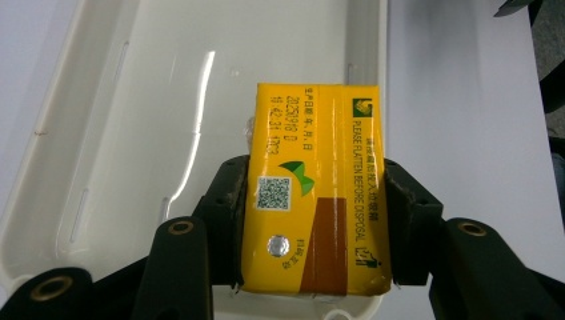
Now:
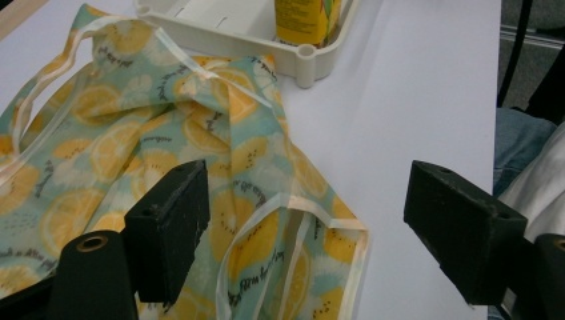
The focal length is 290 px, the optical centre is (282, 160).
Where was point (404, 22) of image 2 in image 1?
[425, 137]
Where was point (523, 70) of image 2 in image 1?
out of view
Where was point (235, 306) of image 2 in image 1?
out of view
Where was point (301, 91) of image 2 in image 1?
out of view
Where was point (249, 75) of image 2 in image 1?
out of view
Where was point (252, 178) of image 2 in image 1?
out of view
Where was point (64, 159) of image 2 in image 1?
out of view
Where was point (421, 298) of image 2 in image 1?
out of view
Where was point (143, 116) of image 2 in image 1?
out of view
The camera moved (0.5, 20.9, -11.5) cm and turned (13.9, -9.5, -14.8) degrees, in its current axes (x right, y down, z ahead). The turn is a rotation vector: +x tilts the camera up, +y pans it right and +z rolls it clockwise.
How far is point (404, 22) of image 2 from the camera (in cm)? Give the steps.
Match in image 1: (425, 137)
Lens distortion: small
With the camera's turn undone = (425, 137) rotated by (-13.9, 9.5, 14.8) degrees = (487, 258)
Parallax in y = 258 − 22 = 236 px
Pixels from centre = 258 − 160 = 98 px
Depth = (focal length × move down − pixels from centre × move ahead) / parallax = (290 × 20.9 − 98 × (-11.5)) / 236 = (6061 − (-1127)) / 236 = 7188 / 236 = 30.5 cm
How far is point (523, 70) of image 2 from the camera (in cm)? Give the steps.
Match in image 1: out of view, so can't triangulate
Depth ≈ 108.6 cm
